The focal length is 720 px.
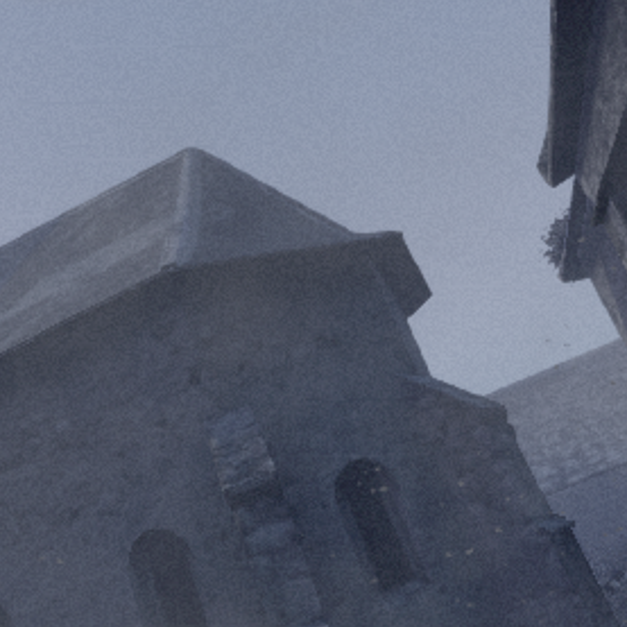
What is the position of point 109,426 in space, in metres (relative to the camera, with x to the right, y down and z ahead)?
(-2.91, 1.65, 10.38)

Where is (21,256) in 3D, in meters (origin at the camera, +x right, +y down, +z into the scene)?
(-5.97, -1.11, 15.01)

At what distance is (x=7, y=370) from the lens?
36.5 feet

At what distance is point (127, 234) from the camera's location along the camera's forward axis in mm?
12859

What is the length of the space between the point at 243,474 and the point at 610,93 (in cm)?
605

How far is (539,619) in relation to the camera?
960 cm

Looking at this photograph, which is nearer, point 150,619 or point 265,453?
point 265,453

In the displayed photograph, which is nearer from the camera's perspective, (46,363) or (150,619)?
(150,619)

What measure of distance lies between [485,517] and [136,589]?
494 cm

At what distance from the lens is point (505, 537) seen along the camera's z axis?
996cm

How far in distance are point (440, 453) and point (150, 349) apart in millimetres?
4517

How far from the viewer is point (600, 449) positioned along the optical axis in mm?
33808

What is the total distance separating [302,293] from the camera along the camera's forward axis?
37.3ft

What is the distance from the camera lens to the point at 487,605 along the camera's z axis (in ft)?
32.8

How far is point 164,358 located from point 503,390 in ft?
110

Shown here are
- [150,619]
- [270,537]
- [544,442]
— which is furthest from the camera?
[544,442]

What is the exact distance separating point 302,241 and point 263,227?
774 mm

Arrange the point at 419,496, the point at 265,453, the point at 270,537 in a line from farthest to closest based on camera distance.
the point at 419,496
the point at 265,453
the point at 270,537

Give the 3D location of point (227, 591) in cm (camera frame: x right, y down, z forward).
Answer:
(-111, 364, 929)

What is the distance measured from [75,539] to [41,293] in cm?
444

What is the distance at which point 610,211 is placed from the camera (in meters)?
6.36

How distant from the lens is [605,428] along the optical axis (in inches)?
1370
